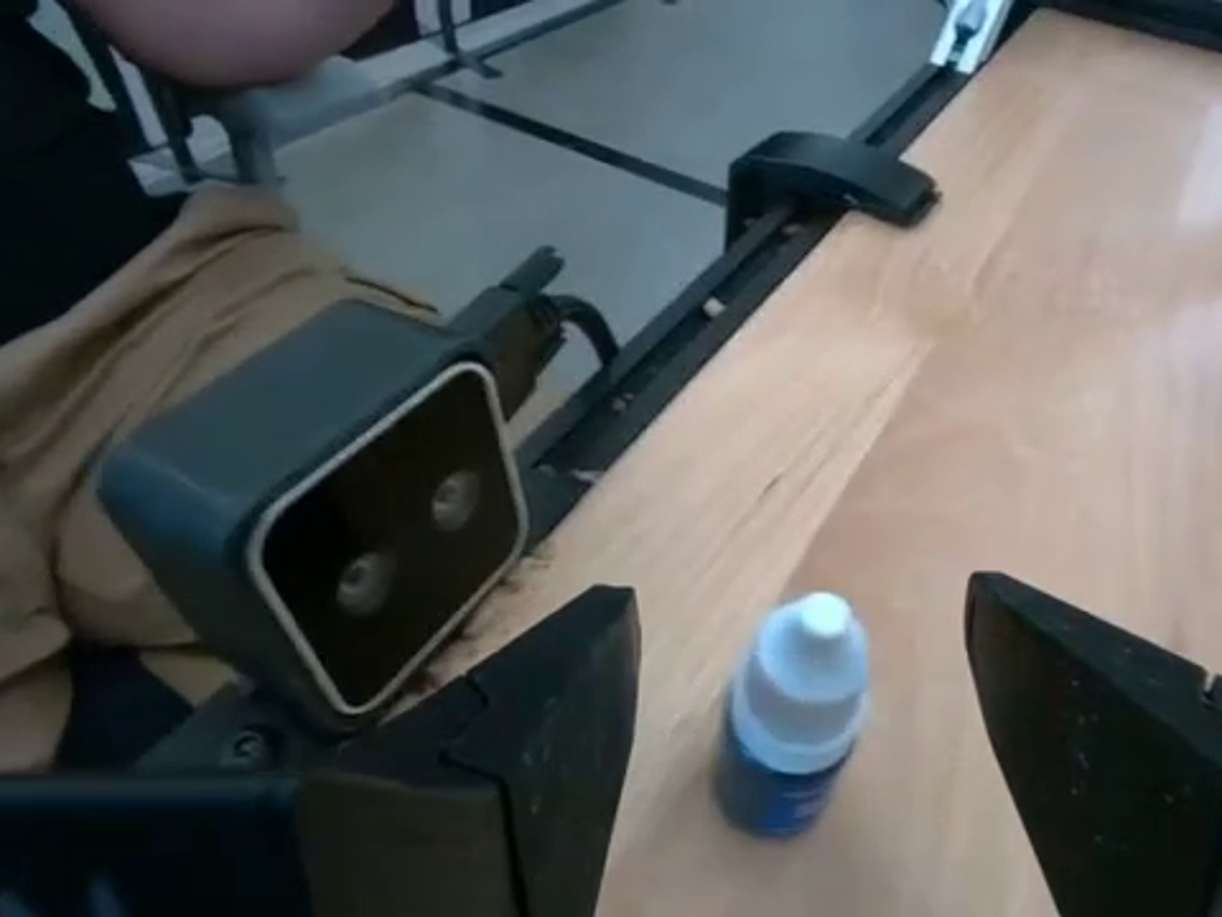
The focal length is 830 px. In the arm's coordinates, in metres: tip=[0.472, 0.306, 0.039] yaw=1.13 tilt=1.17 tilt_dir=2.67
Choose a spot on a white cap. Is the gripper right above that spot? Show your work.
White cap: at (800, 699)
Going straight down, the gripper lands at: (777, 739)
Offset right in the image ≈ -0.003 m
Offset up in the image ≈ -0.016 m, after correcting for the viewing angle (in raw pixels, the point is above the landing spot)
Image right, in the arm's axes = (cos(yaw), sin(yaw)) = (cos(1.13), sin(1.13)) = (0.427, 0.904)
Image up, in the arm's axes = (-sin(yaw), cos(yaw)) = (-0.904, 0.427)
Move = offset right × image right + offset up × image up = -0.003 × (0.427, 0.904) + (-0.016) × (-0.904, 0.427) = (0.013, -0.010) m
New position = tip + move = (0.472, 0.306) + (0.013, -0.010) = (0.485, 0.296) m
Length of the move = √(0.013² + (-0.010)²) = 0.016 m
Lined up (within 0.02 m)? 0.016 < 0.02, so yes
